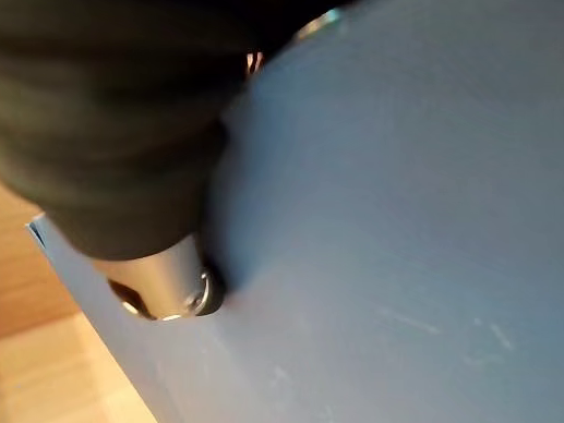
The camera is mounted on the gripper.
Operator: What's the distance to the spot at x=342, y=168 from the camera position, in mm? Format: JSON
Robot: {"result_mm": 63}
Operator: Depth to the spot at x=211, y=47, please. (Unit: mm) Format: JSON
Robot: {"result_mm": 59}
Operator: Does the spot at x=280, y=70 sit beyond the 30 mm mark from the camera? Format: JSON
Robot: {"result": true}
